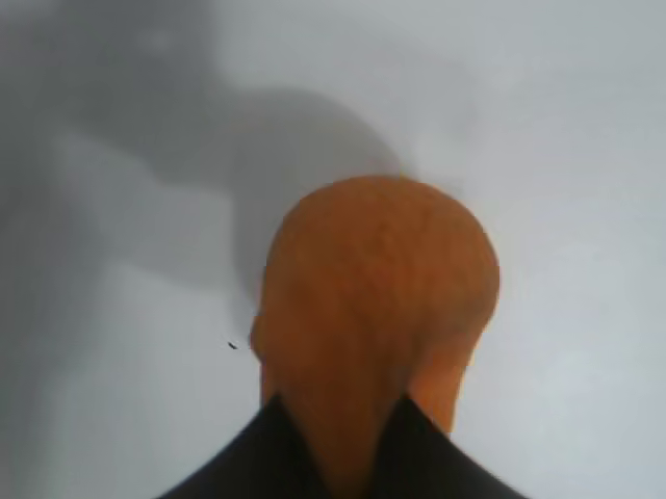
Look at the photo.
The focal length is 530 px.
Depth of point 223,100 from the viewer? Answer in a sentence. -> The camera is separated from point 223,100 by 198 mm.
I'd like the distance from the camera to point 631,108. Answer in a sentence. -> In this image, the depth of point 631,108 is roughly 186 mm.
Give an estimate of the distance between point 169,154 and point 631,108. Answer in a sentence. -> The vector from point 169,154 to point 631,108 has a length of 166 mm.
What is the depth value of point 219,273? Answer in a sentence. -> In camera coordinates, point 219,273 has a depth of 206 mm.
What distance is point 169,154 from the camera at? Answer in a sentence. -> Point 169,154 has a depth from the camera of 202 mm.
